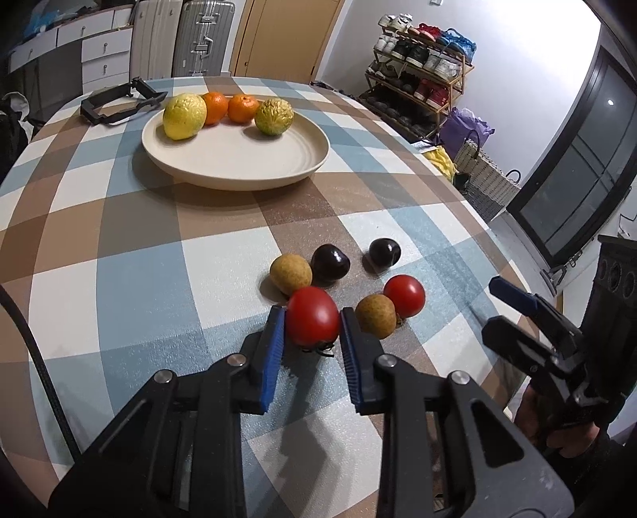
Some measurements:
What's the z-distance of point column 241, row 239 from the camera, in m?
About 0.167 meters
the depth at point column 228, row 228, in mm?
About 169 millimeters
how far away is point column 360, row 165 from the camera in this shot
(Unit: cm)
About 29.2 centimeters
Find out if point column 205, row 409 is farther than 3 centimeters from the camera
Yes
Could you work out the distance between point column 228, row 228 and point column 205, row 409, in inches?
About 5.2 inches
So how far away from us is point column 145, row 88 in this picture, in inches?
About 10.1 inches
